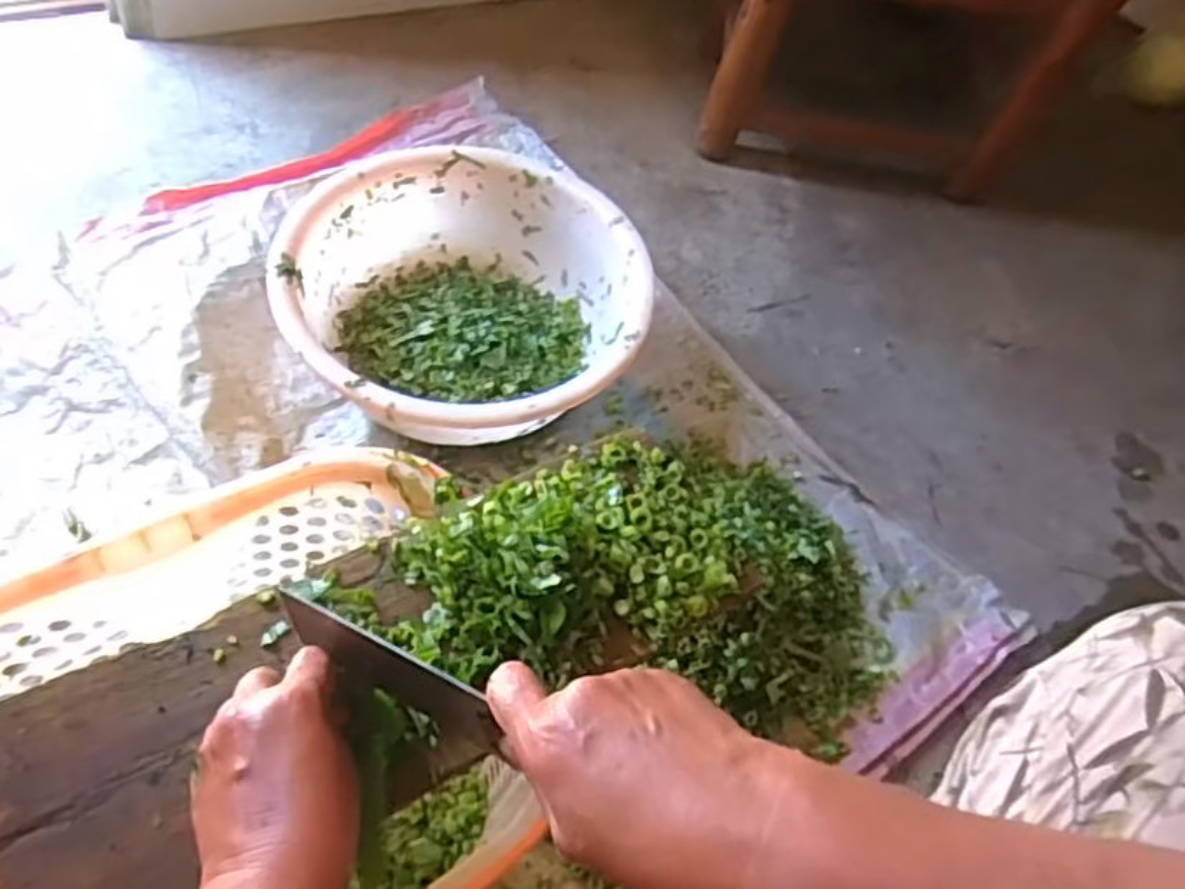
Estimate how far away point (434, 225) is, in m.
0.839
